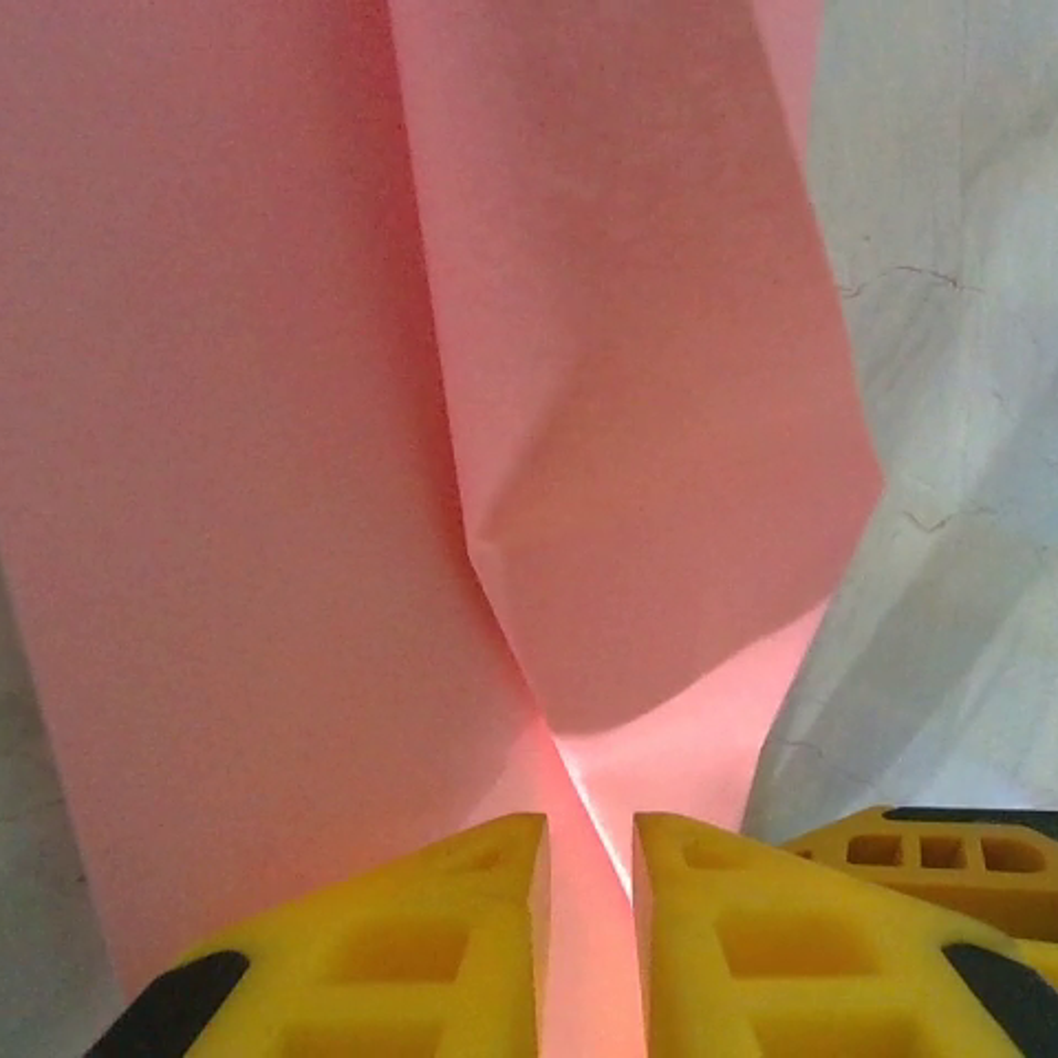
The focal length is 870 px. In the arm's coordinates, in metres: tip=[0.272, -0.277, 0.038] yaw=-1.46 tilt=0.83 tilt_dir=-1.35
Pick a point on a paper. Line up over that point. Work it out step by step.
Paper: at (331, 441)
Spot straight below the gripper: (473, 784)
Offset right in the image ~ -0.014 m
Offset up in the image ~ 0.046 m
Image right, in the arm's axes = (cos(yaw), sin(yaw)) = (cos(-1.46), sin(-1.46)) = (0.111, -0.994)
Image up, in the arm's axes = (-sin(yaw), cos(yaw)) = (0.994, 0.111)
Move = offset right * image right + offset up * image up = -0.014 * (0.111, -0.994) + 0.046 * (0.994, 0.111) = (0.044, 0.019) m
Goal = tip + move = (0.272, -0.277) + (0.044, 0.019) = (0.316, -0.258) m
Length of the move = sqrt(0.044**2 + 0.019**2) = 0.048 m
Already lined up (within 0.02 m)? 0.048 >= 0.02, so no
